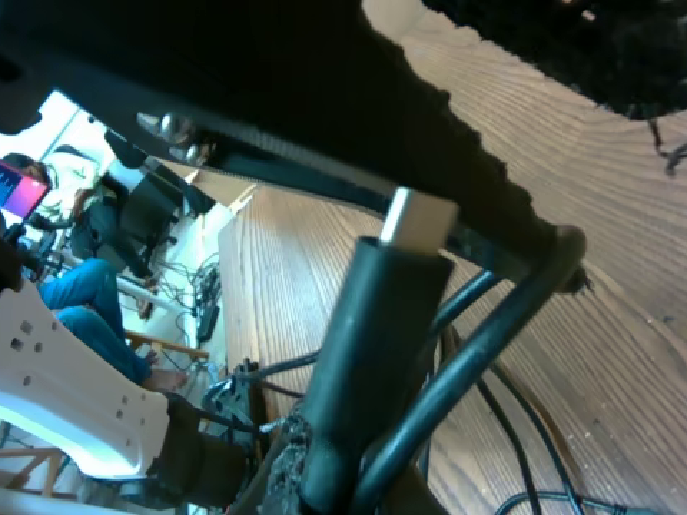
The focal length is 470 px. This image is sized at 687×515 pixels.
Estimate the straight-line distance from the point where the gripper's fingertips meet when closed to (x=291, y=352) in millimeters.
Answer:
490

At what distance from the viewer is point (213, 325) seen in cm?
286.5

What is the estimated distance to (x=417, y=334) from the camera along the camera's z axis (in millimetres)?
66

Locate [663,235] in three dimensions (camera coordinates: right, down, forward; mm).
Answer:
(235, -16, 333)

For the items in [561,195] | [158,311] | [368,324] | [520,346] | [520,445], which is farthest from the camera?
[158,311]

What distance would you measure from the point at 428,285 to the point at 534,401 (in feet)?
1.043

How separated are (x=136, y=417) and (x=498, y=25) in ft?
1.206

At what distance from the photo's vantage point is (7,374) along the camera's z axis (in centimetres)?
25.3

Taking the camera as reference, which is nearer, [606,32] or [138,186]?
[606,32]

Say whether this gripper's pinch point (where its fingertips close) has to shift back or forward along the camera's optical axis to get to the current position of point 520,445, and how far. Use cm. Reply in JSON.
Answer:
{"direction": "forward", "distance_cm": 23.3}

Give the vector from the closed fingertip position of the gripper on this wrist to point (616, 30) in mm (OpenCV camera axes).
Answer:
(41, -70, -23)

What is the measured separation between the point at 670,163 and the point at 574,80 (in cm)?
34.9

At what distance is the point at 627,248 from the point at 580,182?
8.4cm

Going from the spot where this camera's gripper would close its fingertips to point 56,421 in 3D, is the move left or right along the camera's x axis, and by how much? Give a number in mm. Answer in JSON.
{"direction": "left", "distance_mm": 181}

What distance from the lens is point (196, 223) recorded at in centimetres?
402.2

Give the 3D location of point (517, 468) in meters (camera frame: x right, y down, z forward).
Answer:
(0.122, 0.148, 0.323)

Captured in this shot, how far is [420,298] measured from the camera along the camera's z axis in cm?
6.5

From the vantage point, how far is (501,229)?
0.220 ft

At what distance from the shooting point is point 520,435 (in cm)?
33.3

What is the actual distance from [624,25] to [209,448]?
0.463 metres

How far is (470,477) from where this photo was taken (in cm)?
34.3

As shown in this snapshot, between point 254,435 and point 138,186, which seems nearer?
point 254,435

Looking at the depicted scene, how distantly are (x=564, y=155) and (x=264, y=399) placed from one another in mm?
424

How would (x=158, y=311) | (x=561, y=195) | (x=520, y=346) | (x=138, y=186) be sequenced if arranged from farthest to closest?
(x=138, y=186) > (x=158, y=311) > (x=561, y=195) > (x=520, y=346)

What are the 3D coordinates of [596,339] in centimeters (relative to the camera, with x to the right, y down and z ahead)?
(18.2, 5.9, 32.9)

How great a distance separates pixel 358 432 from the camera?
64 millimetres

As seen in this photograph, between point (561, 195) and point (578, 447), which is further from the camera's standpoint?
point (561, 195)
